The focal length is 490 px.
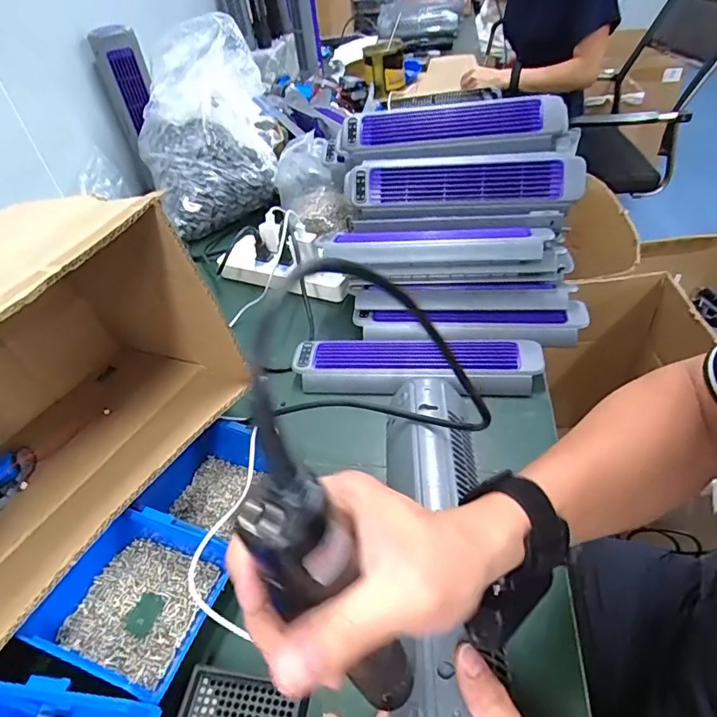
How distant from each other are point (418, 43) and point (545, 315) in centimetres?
169.7

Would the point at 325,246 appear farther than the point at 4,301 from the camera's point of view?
Yes

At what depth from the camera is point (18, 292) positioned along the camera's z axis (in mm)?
344

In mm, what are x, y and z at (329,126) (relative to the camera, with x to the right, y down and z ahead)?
(-63, -497, 1049)

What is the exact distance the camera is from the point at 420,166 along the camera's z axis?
66.2 centimetres

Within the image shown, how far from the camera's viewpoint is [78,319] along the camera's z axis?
64.0 cm

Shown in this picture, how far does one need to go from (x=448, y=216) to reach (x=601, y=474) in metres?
0.427

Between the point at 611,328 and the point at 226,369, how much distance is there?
1.002m

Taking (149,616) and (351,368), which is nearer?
(149,616)

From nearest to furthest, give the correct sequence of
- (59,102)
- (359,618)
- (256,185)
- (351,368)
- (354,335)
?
(359,618)
(351,368)
(354,335)
(256,185)
(59,102)

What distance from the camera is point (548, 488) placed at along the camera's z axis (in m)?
0.326

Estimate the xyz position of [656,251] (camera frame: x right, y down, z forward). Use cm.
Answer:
(103.4, -37.0, 169.6)

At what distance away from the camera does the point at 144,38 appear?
6.428ft

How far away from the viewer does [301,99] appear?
1456mm

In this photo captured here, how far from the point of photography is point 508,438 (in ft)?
1.806

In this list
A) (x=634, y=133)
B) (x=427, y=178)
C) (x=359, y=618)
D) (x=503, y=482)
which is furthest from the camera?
(x=634, y=133)

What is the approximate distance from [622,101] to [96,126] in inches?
89.37

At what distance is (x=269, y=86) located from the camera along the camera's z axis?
1.649m

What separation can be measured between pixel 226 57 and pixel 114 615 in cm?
88.0

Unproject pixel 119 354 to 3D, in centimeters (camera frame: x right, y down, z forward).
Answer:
(-32.6, -0.6, 66.5)

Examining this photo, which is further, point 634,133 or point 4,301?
point 634,133

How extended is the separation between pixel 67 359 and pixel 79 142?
6.398 feet

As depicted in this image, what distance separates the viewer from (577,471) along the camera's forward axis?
1.060 ft
